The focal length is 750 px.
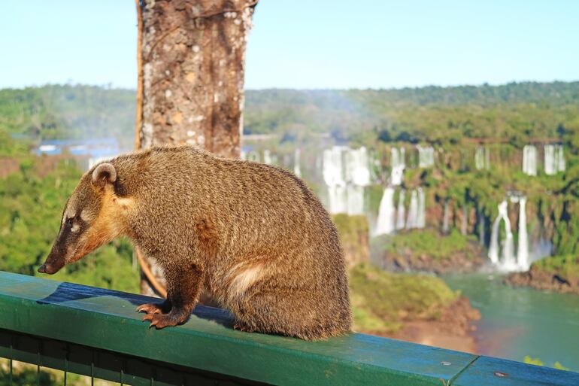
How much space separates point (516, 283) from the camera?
242ft

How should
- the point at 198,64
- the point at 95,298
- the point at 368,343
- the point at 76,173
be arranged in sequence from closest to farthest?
the point at 368,343 < the point at 95,298 < the point at 198,64 < the point at 76,173

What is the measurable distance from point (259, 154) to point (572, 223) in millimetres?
31981

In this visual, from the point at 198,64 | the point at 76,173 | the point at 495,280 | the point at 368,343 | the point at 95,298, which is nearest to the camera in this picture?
the point at 368,343

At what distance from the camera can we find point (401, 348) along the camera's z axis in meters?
2.19

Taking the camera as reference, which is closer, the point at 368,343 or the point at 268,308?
the point at 368,343

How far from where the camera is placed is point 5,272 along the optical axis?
321 centimetres

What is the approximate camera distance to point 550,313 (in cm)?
6319

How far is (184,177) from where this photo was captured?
3184mm

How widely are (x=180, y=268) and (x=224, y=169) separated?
0.47m

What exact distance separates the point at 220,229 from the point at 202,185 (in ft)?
0.71

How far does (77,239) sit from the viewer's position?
10.6ft

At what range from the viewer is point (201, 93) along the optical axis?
5.83 metres

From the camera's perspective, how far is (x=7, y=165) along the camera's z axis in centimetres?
6931

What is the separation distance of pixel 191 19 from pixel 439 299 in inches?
2249

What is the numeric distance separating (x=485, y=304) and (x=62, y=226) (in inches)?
2710

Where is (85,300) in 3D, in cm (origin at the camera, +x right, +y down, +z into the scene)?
(-75, 40, 275)

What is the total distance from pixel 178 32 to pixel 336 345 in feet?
13.1

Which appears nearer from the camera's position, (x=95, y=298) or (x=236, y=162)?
(x=95, y=298)

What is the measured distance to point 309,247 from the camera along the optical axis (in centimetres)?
293

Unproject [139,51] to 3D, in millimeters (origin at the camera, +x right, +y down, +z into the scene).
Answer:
(-1146, -1080, 5707)

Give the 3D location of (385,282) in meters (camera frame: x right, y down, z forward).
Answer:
(7.98, 7.45, 62.22)
